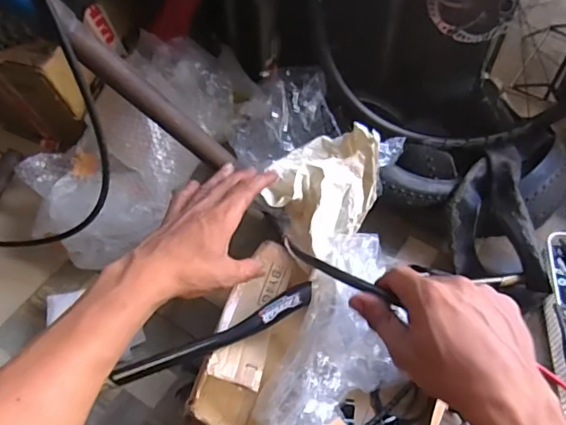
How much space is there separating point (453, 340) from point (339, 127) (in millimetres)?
604

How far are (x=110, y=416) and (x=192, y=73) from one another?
653 mm

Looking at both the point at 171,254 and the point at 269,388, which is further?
the point at 269,388

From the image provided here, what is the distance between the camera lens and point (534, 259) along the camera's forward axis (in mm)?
859

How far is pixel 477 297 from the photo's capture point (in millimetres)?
341

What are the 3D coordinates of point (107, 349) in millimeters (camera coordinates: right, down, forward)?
(-132, 105, 381)

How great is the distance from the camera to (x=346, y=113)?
899mm

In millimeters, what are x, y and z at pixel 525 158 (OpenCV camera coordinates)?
(463, -101, 931)

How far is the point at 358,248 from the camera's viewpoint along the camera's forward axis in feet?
2.149

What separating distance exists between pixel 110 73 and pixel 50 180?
45.3cm

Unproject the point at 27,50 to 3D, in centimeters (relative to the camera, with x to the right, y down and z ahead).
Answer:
(-45.8, -28.7, 95.6)

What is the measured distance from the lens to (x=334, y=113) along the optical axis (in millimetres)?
881

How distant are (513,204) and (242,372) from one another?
21.63 inches

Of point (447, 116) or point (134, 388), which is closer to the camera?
point (134, 388)

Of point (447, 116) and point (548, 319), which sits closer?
point (548, 319)

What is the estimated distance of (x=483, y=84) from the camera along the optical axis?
95.2 cm

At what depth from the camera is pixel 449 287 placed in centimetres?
34.2

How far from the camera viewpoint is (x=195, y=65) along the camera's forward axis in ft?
3.206

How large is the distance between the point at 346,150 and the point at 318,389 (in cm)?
37.6

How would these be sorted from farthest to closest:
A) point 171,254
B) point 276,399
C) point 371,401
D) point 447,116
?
1. point 447,116
2. point 371,401
3. point 276,399
4. point 171,254

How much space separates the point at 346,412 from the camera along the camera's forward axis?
0.773 meters

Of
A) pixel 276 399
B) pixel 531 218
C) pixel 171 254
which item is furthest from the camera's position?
pixel 531 218

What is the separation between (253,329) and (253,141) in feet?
1.344
